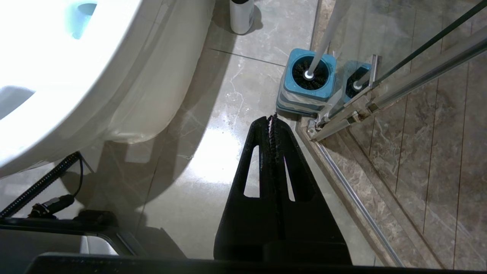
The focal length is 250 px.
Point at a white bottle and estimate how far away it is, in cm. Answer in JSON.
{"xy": [241, 20], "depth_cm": 65.1}
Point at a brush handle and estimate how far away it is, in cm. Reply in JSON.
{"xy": [335, 20], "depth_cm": 34.1}
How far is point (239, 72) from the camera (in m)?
0.693
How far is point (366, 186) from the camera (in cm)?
60.6
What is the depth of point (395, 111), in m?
0.673
